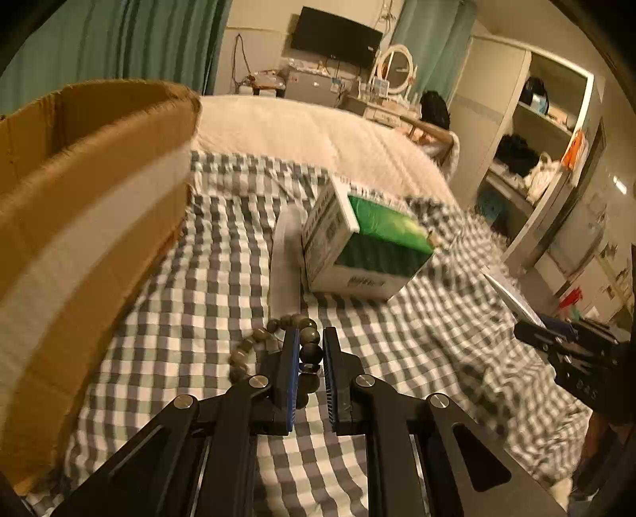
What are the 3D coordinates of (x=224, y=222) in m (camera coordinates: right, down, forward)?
(-0.084, -0.048, 0.231)

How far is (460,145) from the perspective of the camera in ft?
6.063

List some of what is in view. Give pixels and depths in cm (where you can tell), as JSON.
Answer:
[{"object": "pale tape band", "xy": [89, 230]}, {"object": "pale flat translucent strip", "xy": [284, 263], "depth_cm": 21.9}]

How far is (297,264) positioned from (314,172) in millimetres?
141

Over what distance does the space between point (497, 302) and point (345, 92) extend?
215.9 cm

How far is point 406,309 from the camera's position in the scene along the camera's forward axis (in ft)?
0.751

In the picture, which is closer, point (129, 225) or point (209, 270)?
point (129, 225)

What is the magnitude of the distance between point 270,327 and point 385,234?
0.355ft

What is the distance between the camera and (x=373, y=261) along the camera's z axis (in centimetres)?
19.0

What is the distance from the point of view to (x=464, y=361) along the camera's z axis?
0.613ft

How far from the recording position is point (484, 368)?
179 mm

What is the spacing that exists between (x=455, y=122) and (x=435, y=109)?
300mm

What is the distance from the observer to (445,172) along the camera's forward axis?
1416 mm

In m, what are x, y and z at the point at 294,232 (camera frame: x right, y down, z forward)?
(-0.015, -0.040, 0.246)

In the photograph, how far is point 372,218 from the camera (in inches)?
7.17

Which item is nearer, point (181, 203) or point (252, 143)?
point (181, 203)

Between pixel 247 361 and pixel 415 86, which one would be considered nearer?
pixel 247 361

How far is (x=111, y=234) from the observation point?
0.099 m
